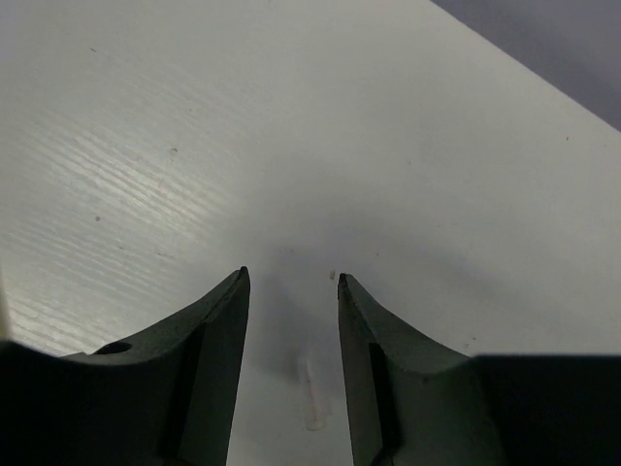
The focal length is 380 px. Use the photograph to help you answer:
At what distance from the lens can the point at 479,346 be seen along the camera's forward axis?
0.196 meters

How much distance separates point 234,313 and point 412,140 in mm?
125

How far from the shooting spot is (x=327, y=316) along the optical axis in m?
0.182

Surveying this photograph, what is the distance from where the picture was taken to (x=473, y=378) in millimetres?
36

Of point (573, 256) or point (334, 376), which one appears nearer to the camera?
point (334, 376)

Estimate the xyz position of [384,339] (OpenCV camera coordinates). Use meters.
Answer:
(0.017, 0.023, 0.083)

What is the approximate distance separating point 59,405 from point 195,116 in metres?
0.149

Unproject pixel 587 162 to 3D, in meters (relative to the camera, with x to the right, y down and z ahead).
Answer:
(0.153, -0.040, 0.206)

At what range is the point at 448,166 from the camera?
0.629 feet

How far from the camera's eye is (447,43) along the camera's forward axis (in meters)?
0.191

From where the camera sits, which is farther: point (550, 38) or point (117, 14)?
point (550, 38)

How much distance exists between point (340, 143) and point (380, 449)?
14.0 centimetres

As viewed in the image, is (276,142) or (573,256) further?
(573,256)

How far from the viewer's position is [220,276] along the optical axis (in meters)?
0.173

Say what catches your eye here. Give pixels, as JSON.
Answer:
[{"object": "pale clear pen cap", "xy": [312, 393]}]

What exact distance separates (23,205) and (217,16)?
0.118 meters

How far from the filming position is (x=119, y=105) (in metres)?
0.165

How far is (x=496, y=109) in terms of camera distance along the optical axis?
0.196 m
